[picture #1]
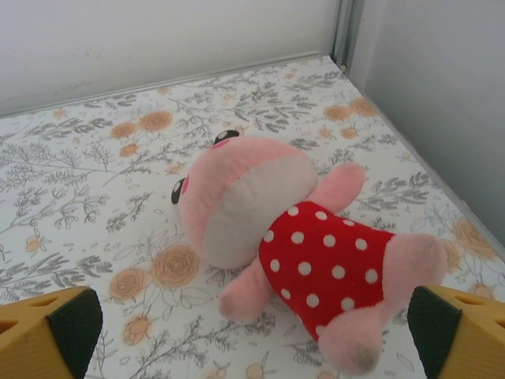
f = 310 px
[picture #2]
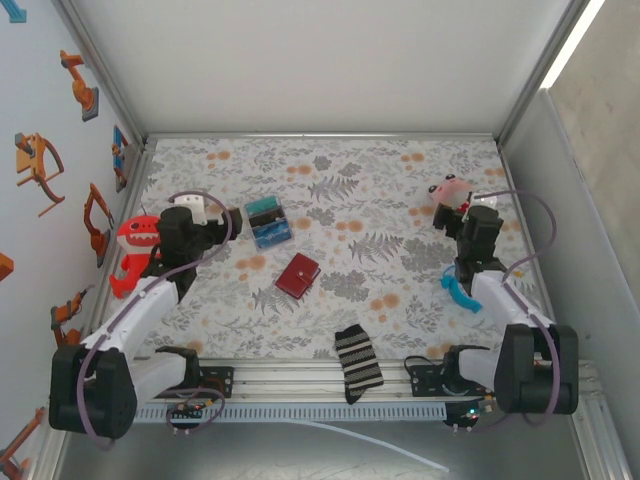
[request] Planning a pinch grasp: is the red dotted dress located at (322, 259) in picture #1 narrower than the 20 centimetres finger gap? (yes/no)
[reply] yes
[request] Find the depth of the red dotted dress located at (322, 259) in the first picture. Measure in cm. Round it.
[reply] 19 centimetres
